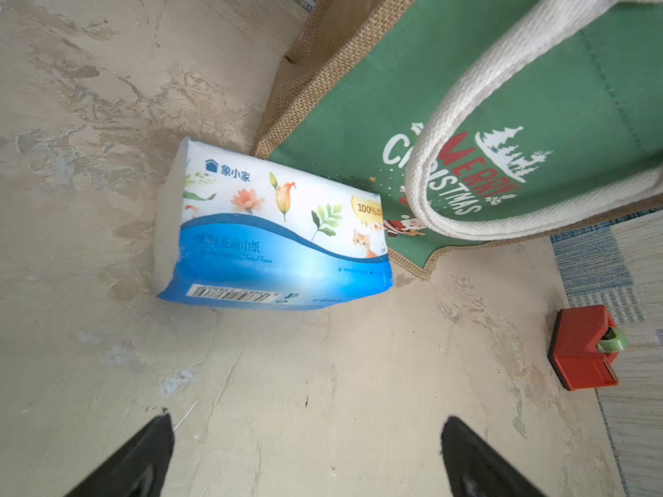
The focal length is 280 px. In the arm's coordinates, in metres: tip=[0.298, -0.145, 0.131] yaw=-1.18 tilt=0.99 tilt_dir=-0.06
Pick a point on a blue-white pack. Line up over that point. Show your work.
Blue-white pack: at (268, 237)
Going straight down, the gripper lands at: (213, 389)
Error right in the image ≈ -0.004 m
Error up in the image ≈ 0.069 m
Image right, in the arm's axes = (cos(yaw), sin(yaw)) = (cos(-1.18), sin(-1.18)) = (0.381, -0.925)
Image up, in the arm's axes = (-sin(yaw), cos(yaw)) = (0.925, 0.381)
Move = error right * image right + error up * image up = -0.004 * (0.381, -0.925) + 0.069 * (0.925, 0.381) = (0.062, 0.030) m
Goal = tip + move = (0.298, -0.145) + (0.062, 0.030) = (0.360, -0.115) m
Distance to move = sqrt(0.062^2 + 0.030^2) = 0.069 m
Lined up before moving (within 0.02 m)? 0.069 >= 0.02, so no
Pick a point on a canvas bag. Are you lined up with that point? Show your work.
Canvas bag: at (565, 97)
Going straight down, the gripper lands at: (213, 389)
Error right in the image ≈ 0.108 m
Error up in the image ≈ 0.130 m
Image right, in the arm's axes = (cos(yaw), sin(yaw)) = (cos(-1.18), sin(-1.18)) = (0.381, -0.925)
Image up, in the arm's axes = (-sin(yaw), cos(yaw)) = (0.925, 0.381)
Move = error right * image right + error up * image up = 0.108 * (0.381, -0.925) + 0.130 * (0.925, 0.381) = (0.161, -0.050) m
Goal = tip + move = (0.298, -0.145) + (0.161, -0.050) = (0.459, -0.195) m
Distance to move = sqrt(0.161^2 + (-0.050)^2) = 0.169 m
Lined up (within 0.02 m)? 0.169 >= 0.02, so no
